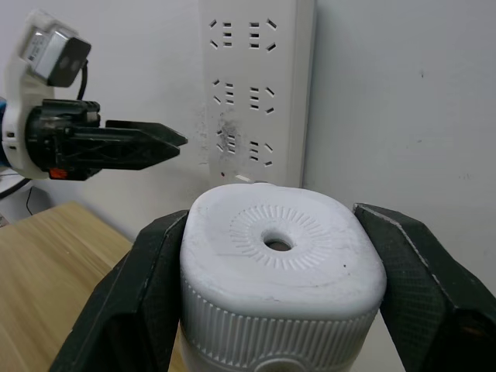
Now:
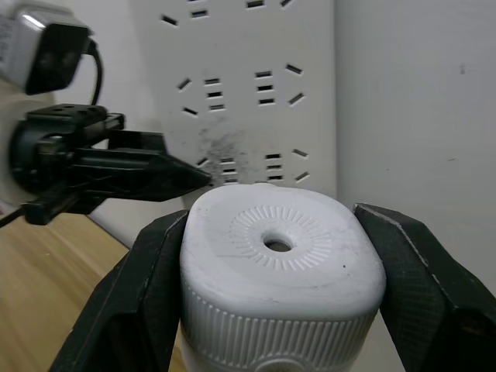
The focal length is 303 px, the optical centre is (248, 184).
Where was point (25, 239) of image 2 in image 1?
[47, 238]
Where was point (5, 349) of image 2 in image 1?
[30, 331]
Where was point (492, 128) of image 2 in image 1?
[443, 109]
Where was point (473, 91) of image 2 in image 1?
[428, 82]
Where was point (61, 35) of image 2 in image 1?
moved
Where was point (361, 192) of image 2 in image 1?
[351, 169]
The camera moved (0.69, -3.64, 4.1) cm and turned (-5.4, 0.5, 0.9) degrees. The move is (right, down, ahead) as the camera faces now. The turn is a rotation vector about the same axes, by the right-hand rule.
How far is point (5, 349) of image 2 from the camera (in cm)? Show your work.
Match in image 1: (30, 331)
Lens distortion: too large to triangulate
Depth by eye ≈ 33.3 cm
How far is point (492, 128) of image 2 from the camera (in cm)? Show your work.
Match in image 1: (443, 109)
Lens distortion: small
With the camera's turn undone = (443, 109) rotated by (5.4, -0.5, -0.9) degrees = (443, 75)
Parallax in y = 75 - 128 = -53 px
Pixels from centre = 75 - 184 = -109 px
Depth = (focal length × move down - pixels from centre × move ahead) / parallax = (303 × (-3.64) - (-109) × 4.1) / (-53) = (-1102.92 - (-446.9)) / (-53) = -656.02 / (-53) = 12.4 cm
